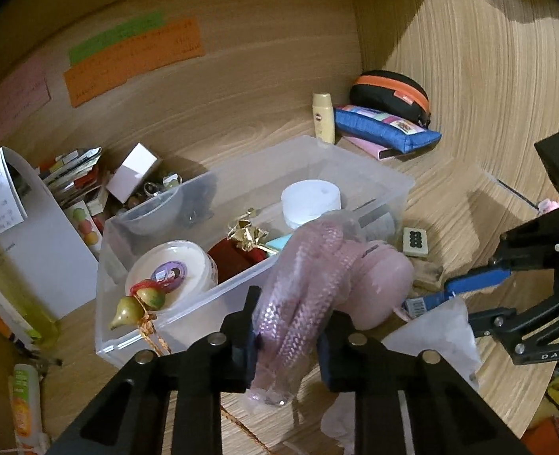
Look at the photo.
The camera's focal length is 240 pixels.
what depth is the purple sticker at (170, 273) at
(Unit: mm) Just the number.
Answer:
152
which of the cream tube at (324, 116) and the blue pencil case at (382, 127) does the camera see from farther away
Answer:
cream tube
Estimate depth: pixel (136, 183). (Unit: mm) Just the number.
Answer:
259
Find the real distance, not the image one, between the blue pencil case at (382, 127) and the purple sticker at (170, 273). (Unit: mm) Just the number.
Answer:
340
Check whether the distance from the camera to the white roll at (311, 203) exceeds 350 millimetres.
Answer:
No
